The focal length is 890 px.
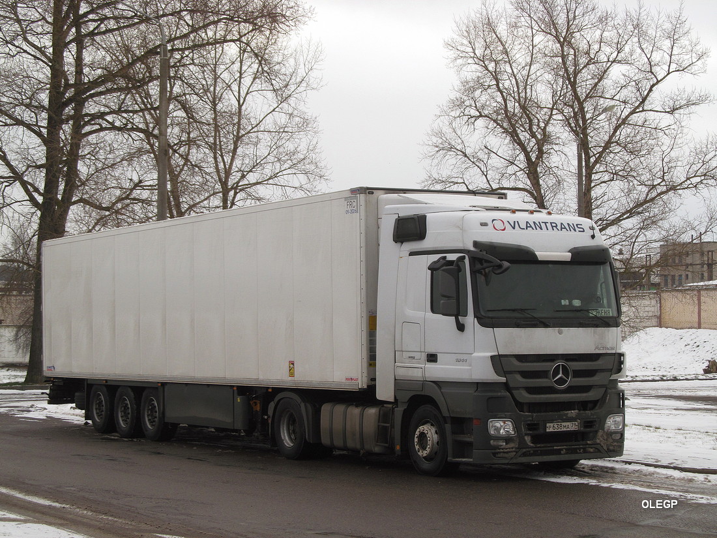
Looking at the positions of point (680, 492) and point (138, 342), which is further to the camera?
point (138, 342)

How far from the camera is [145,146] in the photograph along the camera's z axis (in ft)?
90.0

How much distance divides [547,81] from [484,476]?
21.4 m

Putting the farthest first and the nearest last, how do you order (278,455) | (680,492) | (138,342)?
1. (138,342)
2. (278,455)
3. (680,492)

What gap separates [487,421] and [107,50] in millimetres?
20223

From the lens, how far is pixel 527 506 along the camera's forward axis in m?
8.84

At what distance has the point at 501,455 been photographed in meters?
9.84

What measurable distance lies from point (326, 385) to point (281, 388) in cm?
141

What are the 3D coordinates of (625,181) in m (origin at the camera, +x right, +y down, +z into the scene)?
(8.49, -2.78, 28.38)

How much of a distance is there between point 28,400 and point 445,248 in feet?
62.2

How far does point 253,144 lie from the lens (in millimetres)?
28641

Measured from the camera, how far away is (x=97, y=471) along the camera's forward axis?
11.8 m

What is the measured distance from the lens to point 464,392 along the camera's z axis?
1002 cm

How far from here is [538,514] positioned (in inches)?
331

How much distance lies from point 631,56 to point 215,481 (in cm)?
2346

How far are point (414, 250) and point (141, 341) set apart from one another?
271 inches

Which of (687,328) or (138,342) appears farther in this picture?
(687,328)

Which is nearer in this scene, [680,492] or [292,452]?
[680,492]

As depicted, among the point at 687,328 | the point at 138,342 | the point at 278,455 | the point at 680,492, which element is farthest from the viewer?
the point at 687,328

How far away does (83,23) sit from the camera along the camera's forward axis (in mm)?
29719

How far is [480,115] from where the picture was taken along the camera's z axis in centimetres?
3112

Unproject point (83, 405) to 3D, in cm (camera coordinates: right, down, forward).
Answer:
(-551, 273, 1789)

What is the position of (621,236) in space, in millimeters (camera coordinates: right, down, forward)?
(8231, -1020, 27922)
